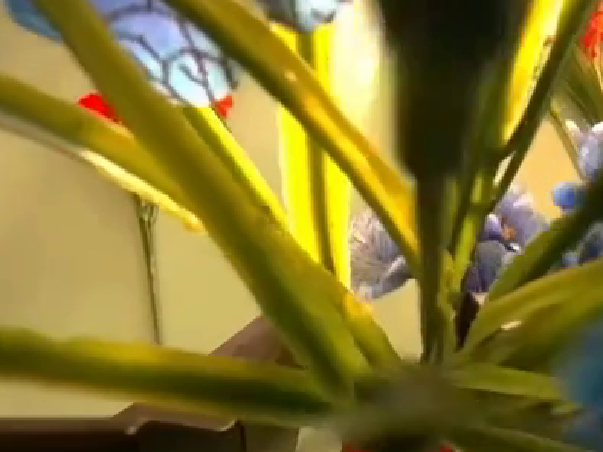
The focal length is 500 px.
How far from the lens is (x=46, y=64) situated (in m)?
0.59

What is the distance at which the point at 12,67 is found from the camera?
0.59 m

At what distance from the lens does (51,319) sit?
0.40m

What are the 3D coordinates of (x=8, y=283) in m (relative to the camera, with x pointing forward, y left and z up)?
(0.422, 0.234, -0.046)

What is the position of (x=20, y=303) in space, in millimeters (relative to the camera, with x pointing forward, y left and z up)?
(411, 219, -61)

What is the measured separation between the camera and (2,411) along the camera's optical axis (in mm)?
359

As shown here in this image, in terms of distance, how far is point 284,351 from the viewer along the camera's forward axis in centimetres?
7.7

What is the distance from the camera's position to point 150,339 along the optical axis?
38.8 centimetres

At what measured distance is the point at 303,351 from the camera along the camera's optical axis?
0.08 m

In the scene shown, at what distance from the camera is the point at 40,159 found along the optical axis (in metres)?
0.51

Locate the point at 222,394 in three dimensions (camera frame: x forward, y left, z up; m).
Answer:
(0.064, 0.010, -0.021)

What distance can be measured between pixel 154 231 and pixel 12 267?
0.12 meters

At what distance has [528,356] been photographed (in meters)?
0.08

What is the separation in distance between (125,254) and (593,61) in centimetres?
55.0

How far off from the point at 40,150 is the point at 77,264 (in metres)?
0.15

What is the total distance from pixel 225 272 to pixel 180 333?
61 mm
